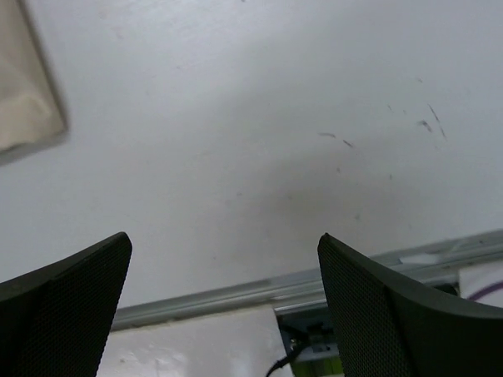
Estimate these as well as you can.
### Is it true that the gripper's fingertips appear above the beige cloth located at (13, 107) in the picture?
No.

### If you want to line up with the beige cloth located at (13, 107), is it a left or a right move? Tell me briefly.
Going by the photo, left.

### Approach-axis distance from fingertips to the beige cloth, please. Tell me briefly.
Roughly 0.182 metres ahead of the tips.

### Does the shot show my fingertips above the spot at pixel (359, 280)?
Yes.

